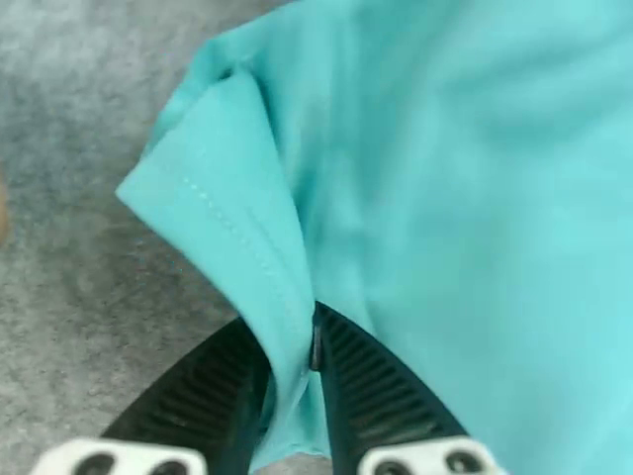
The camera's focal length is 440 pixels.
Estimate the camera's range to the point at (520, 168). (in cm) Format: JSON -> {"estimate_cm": 13.5}
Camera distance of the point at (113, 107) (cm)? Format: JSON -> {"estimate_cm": 12.7}
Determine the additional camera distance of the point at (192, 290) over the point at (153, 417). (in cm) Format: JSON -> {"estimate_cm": 6.6}
